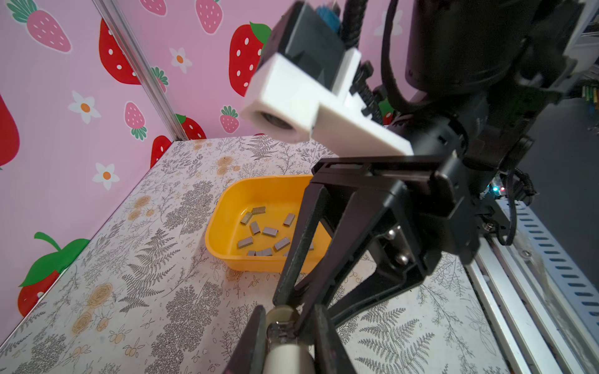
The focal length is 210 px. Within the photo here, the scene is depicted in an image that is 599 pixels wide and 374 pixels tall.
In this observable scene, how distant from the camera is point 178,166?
598 millimetres

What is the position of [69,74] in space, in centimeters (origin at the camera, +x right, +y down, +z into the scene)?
(-48.0, -24.8, 45.2)

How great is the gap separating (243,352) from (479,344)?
1.065ft

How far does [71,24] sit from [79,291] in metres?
0.528

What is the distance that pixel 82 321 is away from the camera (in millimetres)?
338

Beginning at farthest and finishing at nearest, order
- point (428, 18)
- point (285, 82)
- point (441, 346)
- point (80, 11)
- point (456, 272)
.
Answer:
point (80, 11) → point (456, 272) → point (441, 346) → point (428, 18) → point (285, 82)

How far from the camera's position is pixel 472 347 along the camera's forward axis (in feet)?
0.812

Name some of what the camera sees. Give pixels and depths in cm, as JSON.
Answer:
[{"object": "yellow tray", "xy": [220, 233], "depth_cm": 36.5}]

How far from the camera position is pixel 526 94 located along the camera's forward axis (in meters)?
0.151

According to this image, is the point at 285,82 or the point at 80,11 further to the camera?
the point at 80,11

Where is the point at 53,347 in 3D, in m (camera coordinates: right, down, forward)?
(-0.364, 0.217, 0.318)

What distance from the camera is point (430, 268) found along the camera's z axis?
123 mm

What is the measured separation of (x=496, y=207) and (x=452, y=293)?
177 millimetres

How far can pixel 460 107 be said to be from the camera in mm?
139

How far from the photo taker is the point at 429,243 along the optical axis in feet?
0.395

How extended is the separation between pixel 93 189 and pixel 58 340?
0.984 feet

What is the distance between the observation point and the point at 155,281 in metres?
0.367

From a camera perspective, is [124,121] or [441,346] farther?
[124,121]
